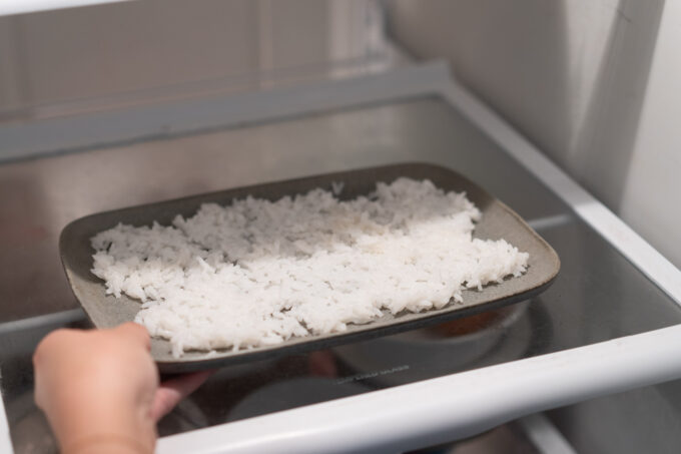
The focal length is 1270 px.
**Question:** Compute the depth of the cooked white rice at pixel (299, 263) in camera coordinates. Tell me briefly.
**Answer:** It's about 771 mm away.

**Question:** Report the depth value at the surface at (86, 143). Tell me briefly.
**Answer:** 946 mm from the camera.

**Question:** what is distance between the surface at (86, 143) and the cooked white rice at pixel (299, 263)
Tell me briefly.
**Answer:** That's roughly 254 mm.

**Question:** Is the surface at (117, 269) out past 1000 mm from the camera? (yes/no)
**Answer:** no

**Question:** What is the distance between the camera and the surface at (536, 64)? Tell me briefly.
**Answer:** The surface at (536, 64) sits about 943 mm away.

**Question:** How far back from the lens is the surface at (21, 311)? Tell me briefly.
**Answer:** I'd say 773 mm.

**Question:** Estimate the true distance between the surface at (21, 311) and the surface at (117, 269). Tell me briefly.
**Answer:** Best guess: 69 mm.

